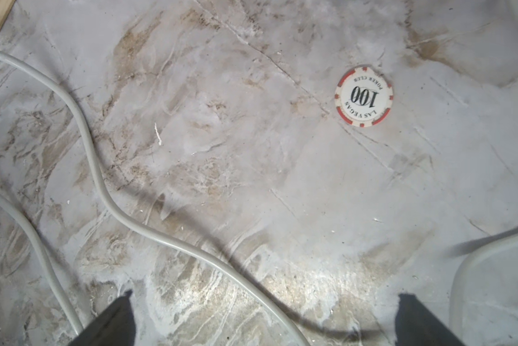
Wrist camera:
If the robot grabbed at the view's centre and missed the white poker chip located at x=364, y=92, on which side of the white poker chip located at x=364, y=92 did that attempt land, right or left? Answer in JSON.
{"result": "left"}
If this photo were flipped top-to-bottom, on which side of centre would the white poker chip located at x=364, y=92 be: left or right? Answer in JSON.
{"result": "right"}
